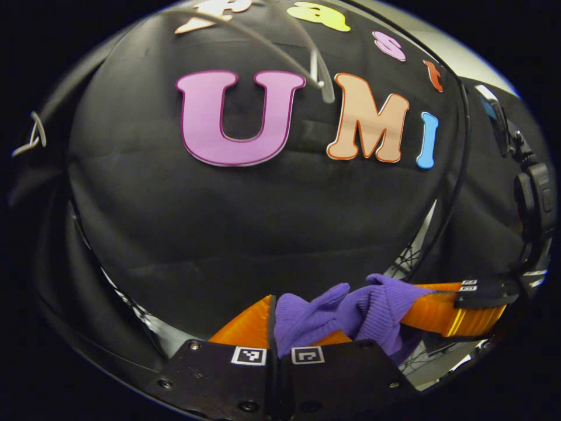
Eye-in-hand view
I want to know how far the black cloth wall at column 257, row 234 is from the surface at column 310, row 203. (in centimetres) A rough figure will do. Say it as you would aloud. Eighteen centimetres.
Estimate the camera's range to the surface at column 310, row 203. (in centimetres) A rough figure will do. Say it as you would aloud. Fifty-two centimetres.
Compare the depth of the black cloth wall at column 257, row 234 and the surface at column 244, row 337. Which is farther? The black cloth wall at column 257, row 234.
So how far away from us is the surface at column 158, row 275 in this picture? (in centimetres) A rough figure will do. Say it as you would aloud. Forty-four centimetres.
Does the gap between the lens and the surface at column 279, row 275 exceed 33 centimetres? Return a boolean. True
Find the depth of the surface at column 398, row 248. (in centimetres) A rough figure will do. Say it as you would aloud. Sixty-six centimetres.
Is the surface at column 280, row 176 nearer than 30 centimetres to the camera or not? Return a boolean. False
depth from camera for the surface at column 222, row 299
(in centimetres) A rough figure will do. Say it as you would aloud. Fifty-seven centimetres.
